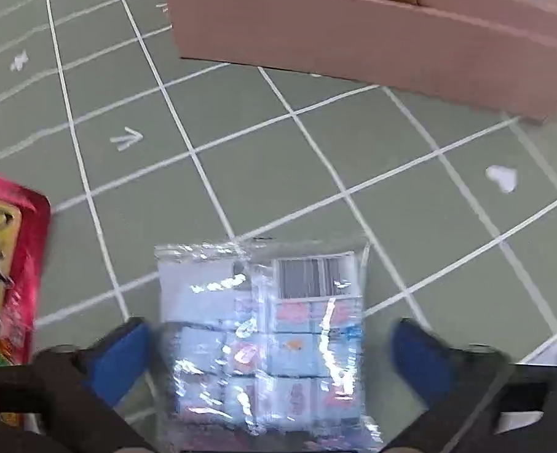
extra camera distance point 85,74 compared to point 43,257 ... 5 centimeters
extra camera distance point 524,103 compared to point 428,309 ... 3 centimeters
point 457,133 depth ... 21 centimeters
